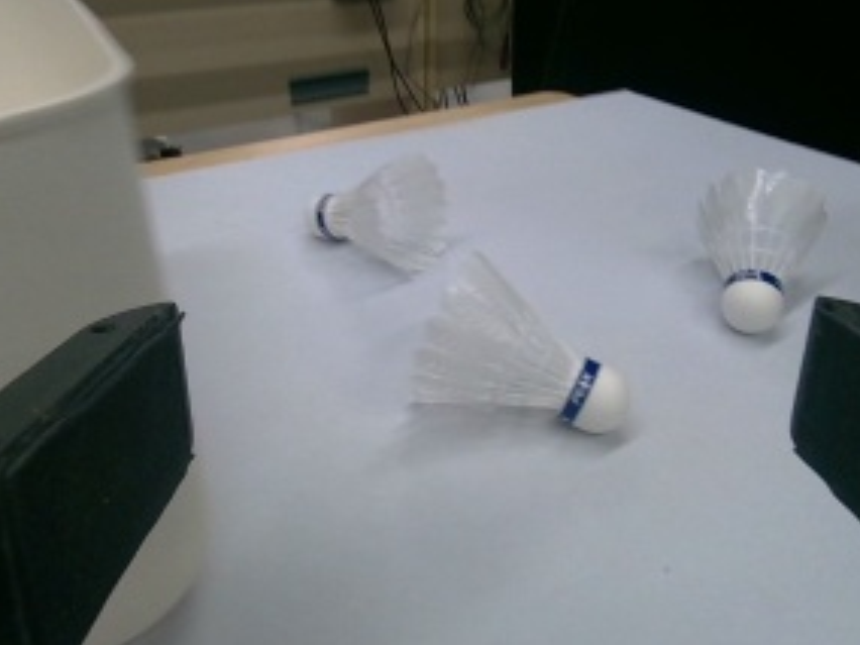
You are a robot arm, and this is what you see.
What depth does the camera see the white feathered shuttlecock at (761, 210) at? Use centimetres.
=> ~31.9 centimeters
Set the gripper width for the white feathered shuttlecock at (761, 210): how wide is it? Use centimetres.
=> ~5.1 centimeters
